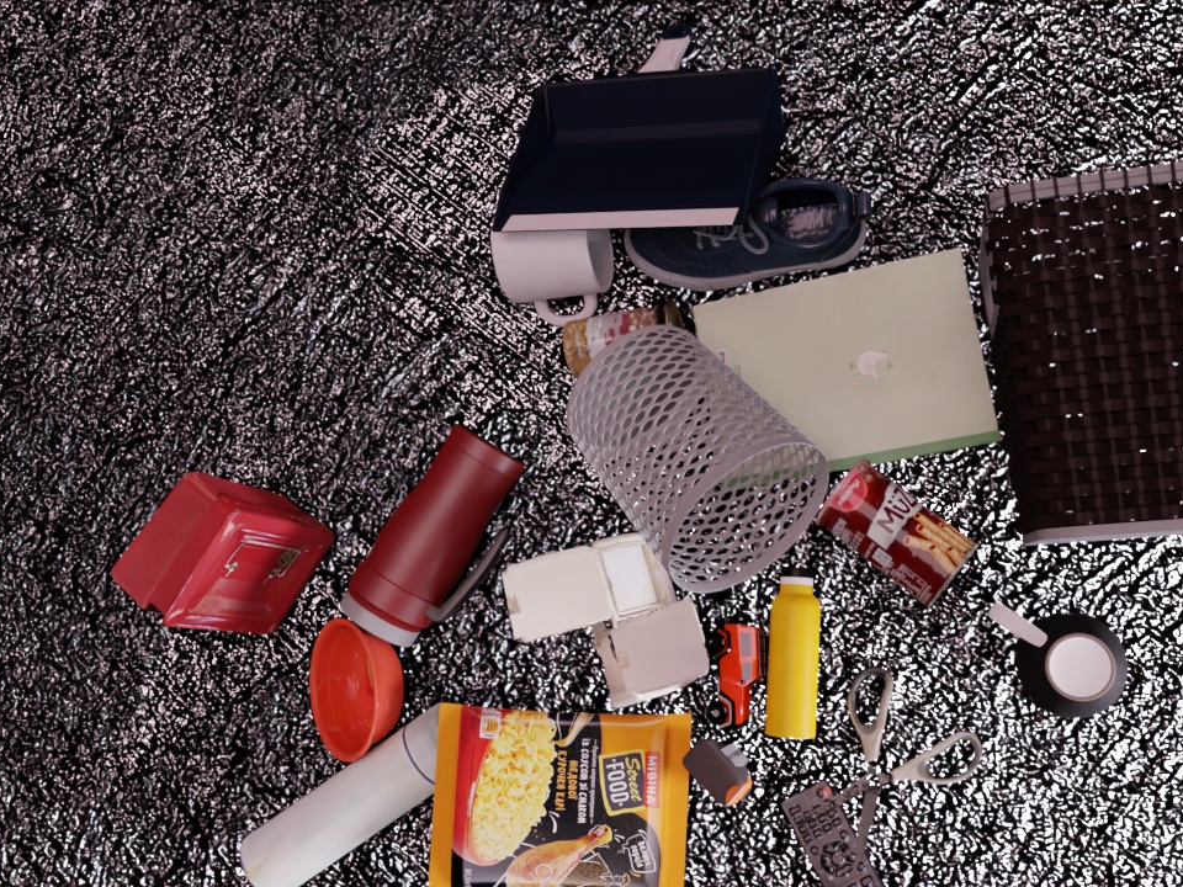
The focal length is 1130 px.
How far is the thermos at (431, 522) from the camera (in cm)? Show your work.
Edges: (496, 447), (375, 636)
Actual size parallel to the image plane ≈ 20.8 cm
Size in the image = √((496 - 375)² + (636 - 447)²) = 224 px
Distance from the camera = focal length · actual size / size in the image = 1130 · 20.8 / 224 = 104.9 cm
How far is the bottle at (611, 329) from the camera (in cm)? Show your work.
Edges: (564, 358), (682, 309)
Actual size parallel to the image plane ≈ 11.9 cm
Size in the image = √((682 - 564)² + (358 - 309)²) = 128 px
Distance from the camera = focal length · actual size / size in the image = 1130 · 11.9 / 128 = 105.1 cm
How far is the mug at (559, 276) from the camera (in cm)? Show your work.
Edges: (494, 270), (613, 270)
Actual size parallel to the image plane ≈ 11.3 cm
Size in the image = 613 - 494 = 119 px
Distance from the camera = focal length · actual size / size in the image = 1130 · 11.3 / 119 = 107.3 cm
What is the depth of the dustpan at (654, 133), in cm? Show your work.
Edges: (517, 146), (782, 137)
Actual size parallel to the image plane ≈ 24.4 cm
Size in the image = √((782 - 517)² + (146 - 137)²) = 265 px
Distance from the camera = focal length · actual size / size in the image = 1130 · 24.4 / 265 = 104.0 cm
